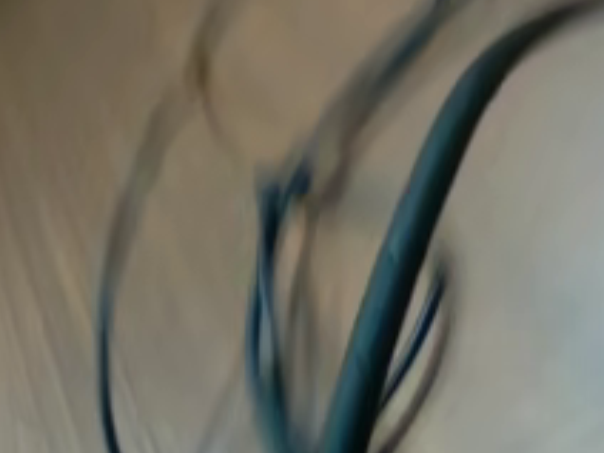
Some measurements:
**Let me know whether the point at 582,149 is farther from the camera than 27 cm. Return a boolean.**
false

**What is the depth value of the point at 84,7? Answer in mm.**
467 mm

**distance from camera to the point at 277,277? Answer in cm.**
27 cm

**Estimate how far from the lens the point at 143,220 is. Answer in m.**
0.34 m

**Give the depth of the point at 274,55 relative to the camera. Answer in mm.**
325 mm

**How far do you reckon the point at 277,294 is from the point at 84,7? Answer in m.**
0.26 m

